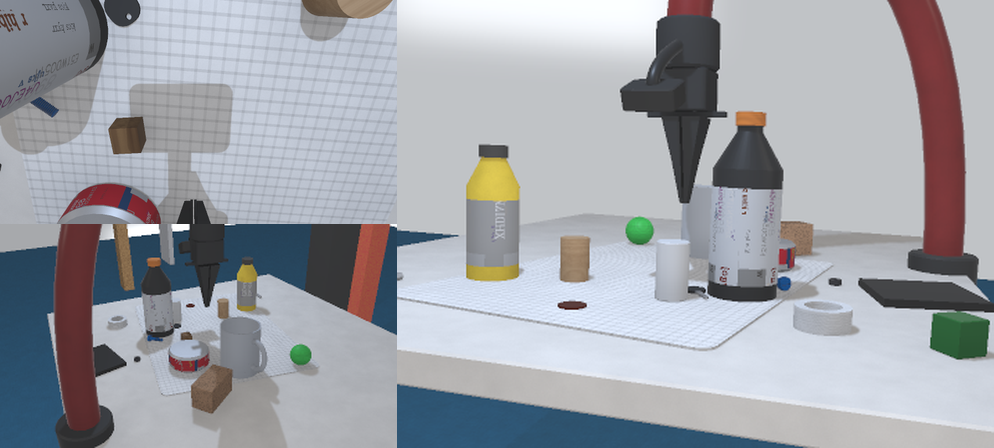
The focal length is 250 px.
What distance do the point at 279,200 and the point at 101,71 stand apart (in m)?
0.186

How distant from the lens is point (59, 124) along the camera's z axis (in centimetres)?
20.2

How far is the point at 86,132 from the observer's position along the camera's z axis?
0.205 meters

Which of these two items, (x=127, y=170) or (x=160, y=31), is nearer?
(x=160, y=31)

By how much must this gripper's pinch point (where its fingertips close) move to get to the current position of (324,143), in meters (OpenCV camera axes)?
(0.106, -0.022, 0.079)

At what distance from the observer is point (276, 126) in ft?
0.663

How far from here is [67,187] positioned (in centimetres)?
22.5

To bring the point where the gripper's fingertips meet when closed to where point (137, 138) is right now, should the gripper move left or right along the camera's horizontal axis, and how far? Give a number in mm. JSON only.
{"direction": "left", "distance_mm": 41}

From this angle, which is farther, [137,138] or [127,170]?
[127,170]

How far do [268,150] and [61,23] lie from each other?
169mm

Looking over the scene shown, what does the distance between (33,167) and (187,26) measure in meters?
0.176

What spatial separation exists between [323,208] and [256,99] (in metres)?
0.128

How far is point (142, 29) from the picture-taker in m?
0.175

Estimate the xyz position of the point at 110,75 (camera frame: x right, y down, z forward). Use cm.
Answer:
(-6.5, -2.6, 18.7)

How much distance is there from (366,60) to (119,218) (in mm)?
216

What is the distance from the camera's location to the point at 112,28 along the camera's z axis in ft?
0.573

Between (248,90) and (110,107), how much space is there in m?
0.106

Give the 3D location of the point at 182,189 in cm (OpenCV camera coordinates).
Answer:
(-1.5, 6.9, 22.6)

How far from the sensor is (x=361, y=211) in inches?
9.23

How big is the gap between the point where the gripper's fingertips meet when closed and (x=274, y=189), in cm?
12.1

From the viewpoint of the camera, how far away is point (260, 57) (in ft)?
0.596

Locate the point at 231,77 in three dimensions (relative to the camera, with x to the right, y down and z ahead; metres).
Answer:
(0.025, -0.025, 0.187)

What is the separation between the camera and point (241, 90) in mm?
191

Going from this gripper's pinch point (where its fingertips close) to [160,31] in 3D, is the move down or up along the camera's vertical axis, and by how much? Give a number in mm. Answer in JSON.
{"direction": "up", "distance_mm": 103}
